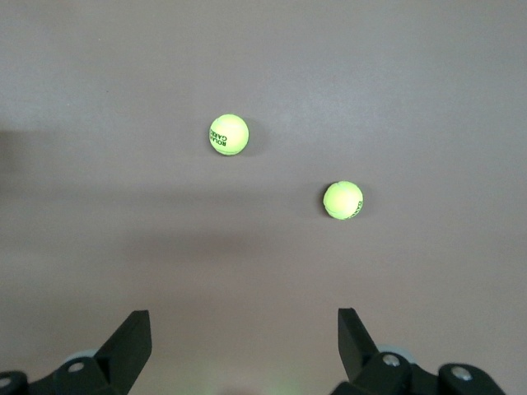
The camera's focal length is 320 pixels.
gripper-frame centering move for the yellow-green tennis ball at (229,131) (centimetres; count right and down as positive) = (-4.5, -12.8)
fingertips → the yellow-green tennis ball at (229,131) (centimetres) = 40.0
